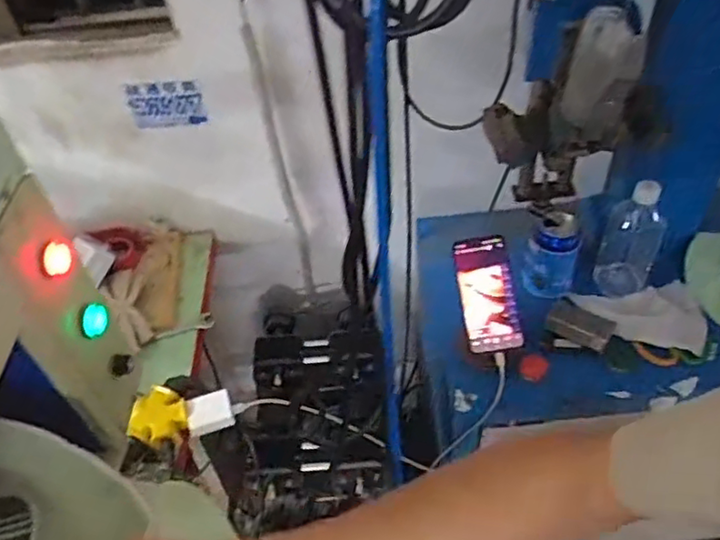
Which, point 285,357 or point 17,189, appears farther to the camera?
point 285,357

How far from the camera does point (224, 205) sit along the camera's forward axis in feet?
3.912

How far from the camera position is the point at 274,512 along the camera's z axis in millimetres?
1108

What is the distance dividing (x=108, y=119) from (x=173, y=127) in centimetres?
10.1

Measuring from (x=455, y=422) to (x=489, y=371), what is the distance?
0.286ft

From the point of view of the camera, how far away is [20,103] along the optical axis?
98.9 cm

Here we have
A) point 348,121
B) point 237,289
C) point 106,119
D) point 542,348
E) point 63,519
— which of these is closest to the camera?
point 348,121

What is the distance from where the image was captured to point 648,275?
101.0 cm

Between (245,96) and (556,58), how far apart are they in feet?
1.590

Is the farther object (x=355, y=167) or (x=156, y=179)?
(x=156, y=179)

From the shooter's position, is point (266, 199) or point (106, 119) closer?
point (106, 119)

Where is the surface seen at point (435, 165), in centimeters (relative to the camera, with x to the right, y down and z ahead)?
(13.4, -18.8, 113.2)

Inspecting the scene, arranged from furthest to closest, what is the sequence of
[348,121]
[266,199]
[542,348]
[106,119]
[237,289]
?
[237,289]
[266,199]
[106,119]
[542,348]
[348,121]

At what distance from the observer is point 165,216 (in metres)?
1.195

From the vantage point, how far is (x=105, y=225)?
1.178 meters

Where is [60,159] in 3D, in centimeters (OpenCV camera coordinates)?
(-50.8, -18.7, 107.4)

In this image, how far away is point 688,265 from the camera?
972mm

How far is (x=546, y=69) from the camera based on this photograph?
0.810 m

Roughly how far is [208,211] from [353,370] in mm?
420

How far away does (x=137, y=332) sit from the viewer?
104.0cm

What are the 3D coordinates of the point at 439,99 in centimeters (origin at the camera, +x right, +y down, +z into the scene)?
(13.5, -28.9, 107.6)

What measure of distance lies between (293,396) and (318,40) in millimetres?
901

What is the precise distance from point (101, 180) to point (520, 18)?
75.0cm
